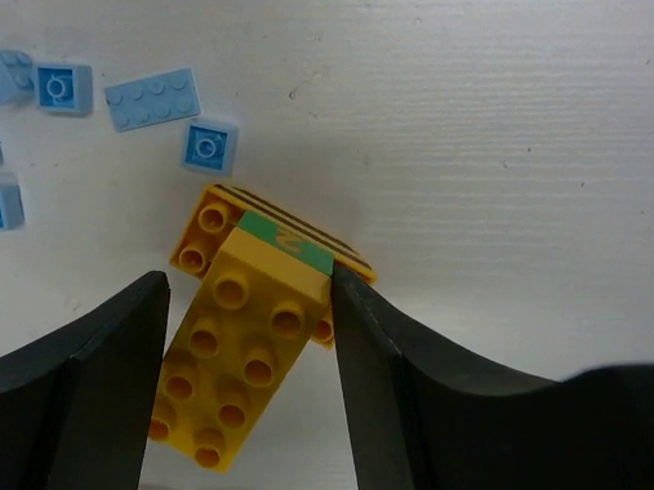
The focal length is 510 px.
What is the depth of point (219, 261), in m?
0.129
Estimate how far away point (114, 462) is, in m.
0.094
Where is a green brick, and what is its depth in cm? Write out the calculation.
Pixel: (254, 223)
Opposite edges: (243, 217), (332, 266)
Span in the image = √((332 − 243)² + (266 − 217)²) = 102 px
Actual span ≈ 2.9 cm
Depth = focal length × actual span ÷ span in the image = 510 × 2.9 ÷ 102 = 14.5 cm
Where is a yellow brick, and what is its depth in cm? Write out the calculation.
Pixel: (259, 303)
Opposite edges: (179, 449), (287, 254)
Span in the image = √((287 − 179)² + (449 − 254)²) = 223 px
Actual span ≈ 6.1 cm
Depth = focal length × actual span ÷ span in the image = 510 × 6.1 ÷ 223 = 14.0 cm
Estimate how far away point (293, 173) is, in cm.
17.9
